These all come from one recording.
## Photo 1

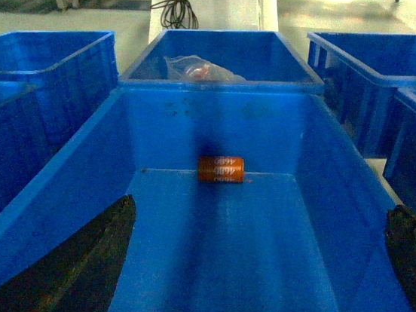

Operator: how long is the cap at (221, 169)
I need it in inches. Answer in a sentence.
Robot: The physical length of the cap at (221, 169) comes to roughly 3 in.
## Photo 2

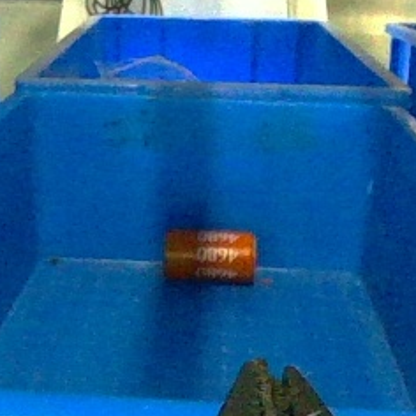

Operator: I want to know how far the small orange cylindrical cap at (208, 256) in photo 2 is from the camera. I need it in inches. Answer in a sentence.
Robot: The depth of the small orange cylindrical cap at (208, 256) in photo 2 is 23 in.
